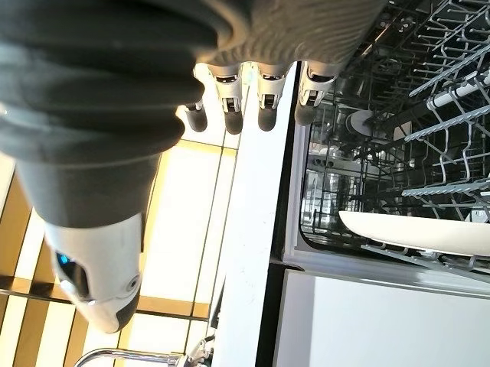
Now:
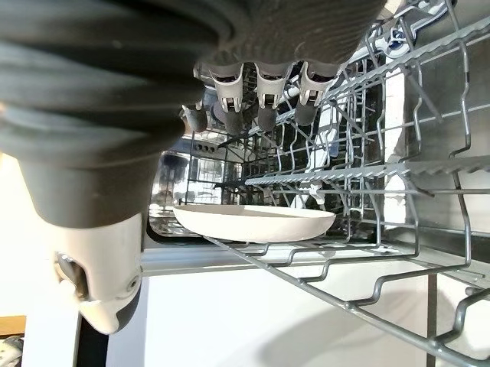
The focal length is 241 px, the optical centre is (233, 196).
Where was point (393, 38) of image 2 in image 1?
out of view
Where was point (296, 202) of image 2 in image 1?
[473, 216]
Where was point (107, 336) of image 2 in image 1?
[279, 325]
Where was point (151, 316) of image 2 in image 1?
[317, 316]
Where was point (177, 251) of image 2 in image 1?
[331, 259]
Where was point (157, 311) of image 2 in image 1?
[322, 313]
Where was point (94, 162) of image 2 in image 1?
on the gripper
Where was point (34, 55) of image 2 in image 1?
on the gripper
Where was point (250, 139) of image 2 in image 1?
[397, 149]
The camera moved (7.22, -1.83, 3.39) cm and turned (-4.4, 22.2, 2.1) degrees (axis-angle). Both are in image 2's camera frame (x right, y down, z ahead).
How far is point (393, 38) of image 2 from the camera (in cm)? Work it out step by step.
In image 1: out of view, so can't triangulate
Estimated depth ≈ 24.4 cm
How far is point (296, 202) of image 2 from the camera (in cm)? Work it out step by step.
In image 1: (473, 216)
Lens distortion: small
Without the rotation = (473, 216) rotated by (4.4, -22.2, -2.1) degrees = (334, 189)
Parallax in x = 334 - 296 = 38 px
Pixels from centre = 334 - 233 = 101 px
Depth = (focal length · move right - pixels from centre · move ahead) / parallax = (241 · 7.22 - 101 · 3.39) / 38 = (1740.02 - 342.39) / 38 = 1397.63 / 38 = 36.8 cm
